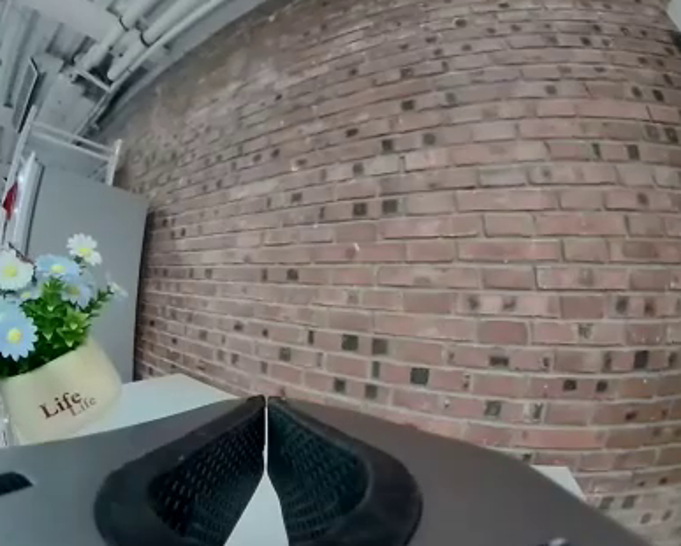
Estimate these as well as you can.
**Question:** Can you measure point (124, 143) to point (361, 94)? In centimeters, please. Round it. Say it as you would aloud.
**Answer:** one hundred sixty-seven centimetres

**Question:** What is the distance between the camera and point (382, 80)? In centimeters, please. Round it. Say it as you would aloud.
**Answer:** seventy-two centimetres

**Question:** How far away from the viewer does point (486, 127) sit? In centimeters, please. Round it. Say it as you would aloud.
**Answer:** sixty-two centimetres

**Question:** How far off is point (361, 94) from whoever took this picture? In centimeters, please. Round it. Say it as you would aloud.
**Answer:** seventy-four centimetres

